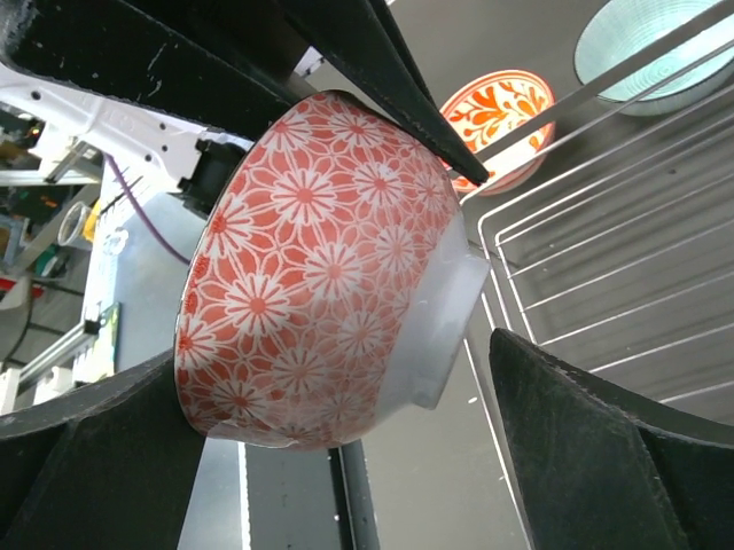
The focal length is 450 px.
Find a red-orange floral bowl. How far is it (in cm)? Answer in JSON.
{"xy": [496, 103], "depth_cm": 41.0}
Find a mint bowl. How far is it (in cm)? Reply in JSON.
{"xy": [625, 25], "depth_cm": 35.3}
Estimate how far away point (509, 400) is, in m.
0.130
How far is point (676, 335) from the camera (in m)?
0.298
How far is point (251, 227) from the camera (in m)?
0.096
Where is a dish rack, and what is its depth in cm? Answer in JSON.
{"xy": [610, 251], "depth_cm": 34.0}
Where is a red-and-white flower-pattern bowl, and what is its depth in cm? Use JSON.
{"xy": [335, 281], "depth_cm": 9.8}
